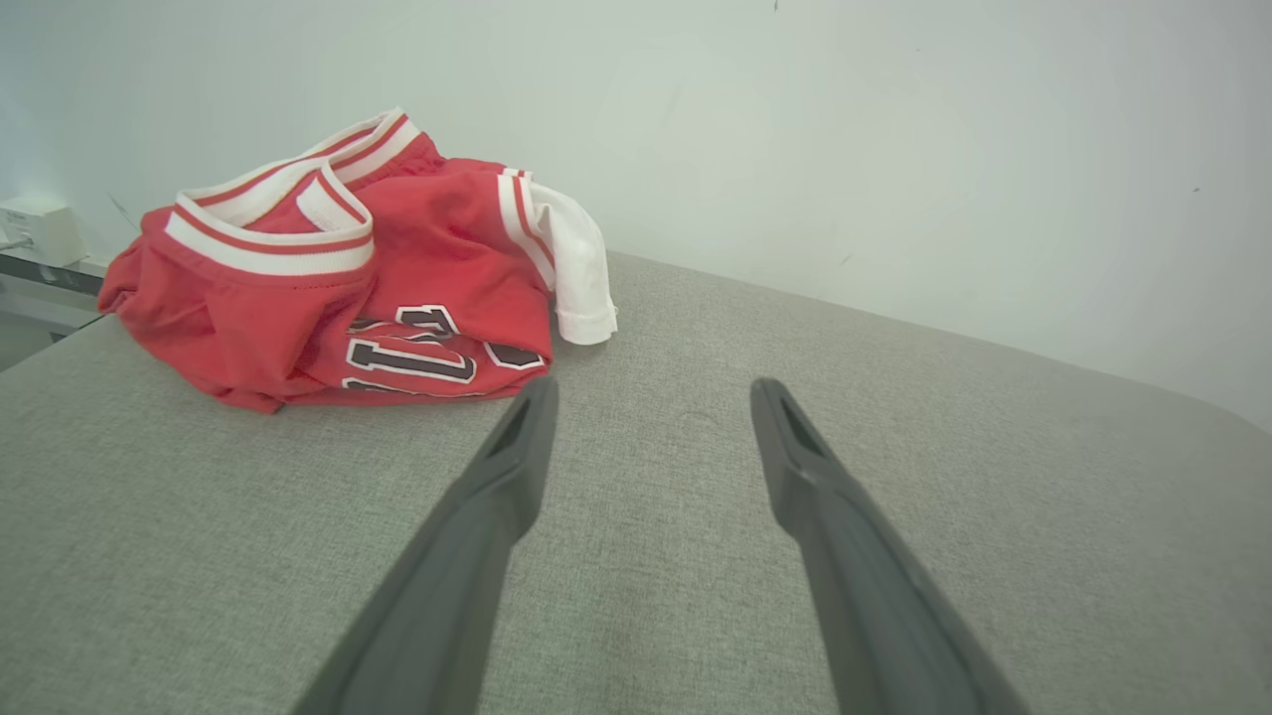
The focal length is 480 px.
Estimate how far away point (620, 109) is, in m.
0.560
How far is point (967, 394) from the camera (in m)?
0.354
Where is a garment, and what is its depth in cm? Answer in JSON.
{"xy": [342, 279], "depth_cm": 19.2}
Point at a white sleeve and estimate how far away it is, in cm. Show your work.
Position in the image: (562, 221)
Opposite edges: (557, 192), (596, 343)
Size in pixels = √((596 - 557)² + (343 - 192)²) = 156 px
Real size ≈ 8.4 cm
Distance from the camera = focal length · real size / size in pixels = 480 · 8.4 / 156 = 25.8 cm
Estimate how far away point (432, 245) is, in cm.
23.3
